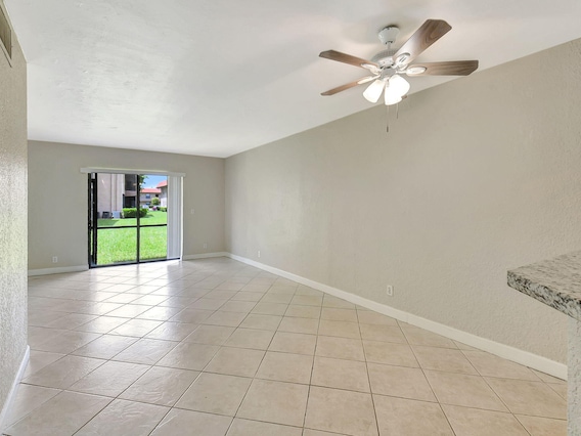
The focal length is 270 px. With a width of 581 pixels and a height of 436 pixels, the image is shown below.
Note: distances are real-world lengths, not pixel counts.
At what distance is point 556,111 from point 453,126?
0.71 meters

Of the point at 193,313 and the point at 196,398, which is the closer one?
the point at 196,398

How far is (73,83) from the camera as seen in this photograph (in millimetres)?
2556

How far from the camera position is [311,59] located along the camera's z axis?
2.22m

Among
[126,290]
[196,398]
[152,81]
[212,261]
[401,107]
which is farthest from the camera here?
[212,261]

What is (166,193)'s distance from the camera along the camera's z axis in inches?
248

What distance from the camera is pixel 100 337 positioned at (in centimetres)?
264

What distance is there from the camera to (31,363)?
7.04ft

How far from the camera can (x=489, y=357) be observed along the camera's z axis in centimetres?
244

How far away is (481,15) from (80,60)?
2.96 meters

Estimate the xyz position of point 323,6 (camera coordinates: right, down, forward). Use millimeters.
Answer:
(193, -1256, 1630)

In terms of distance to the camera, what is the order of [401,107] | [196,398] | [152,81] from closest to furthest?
[196,398], [152,81], [401,107]

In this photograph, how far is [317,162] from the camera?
4.23 meters

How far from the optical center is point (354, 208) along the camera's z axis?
3681 millimetres

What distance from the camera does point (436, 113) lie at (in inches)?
112

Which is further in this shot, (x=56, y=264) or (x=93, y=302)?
(x=56, y=264)

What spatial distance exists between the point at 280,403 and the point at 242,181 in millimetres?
4927

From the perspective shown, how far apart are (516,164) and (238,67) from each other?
2466mm

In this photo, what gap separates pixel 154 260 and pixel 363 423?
5821 mm

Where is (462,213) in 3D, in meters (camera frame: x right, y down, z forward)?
(1.63, -0.04, 2.68)

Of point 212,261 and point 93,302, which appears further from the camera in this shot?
point 212,261

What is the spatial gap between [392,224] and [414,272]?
584 mm

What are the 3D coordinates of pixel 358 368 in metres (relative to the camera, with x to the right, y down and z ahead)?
(0.55, 1.23, 2.24)
